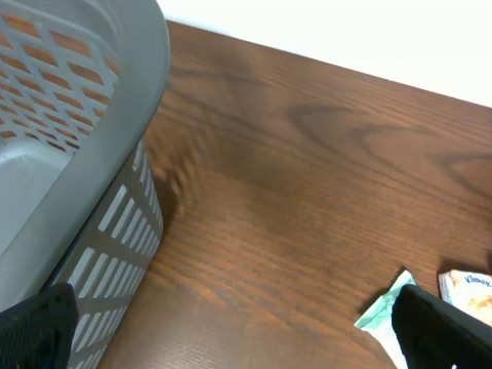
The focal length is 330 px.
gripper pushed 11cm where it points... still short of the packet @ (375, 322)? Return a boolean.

True

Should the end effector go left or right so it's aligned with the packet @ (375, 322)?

Right

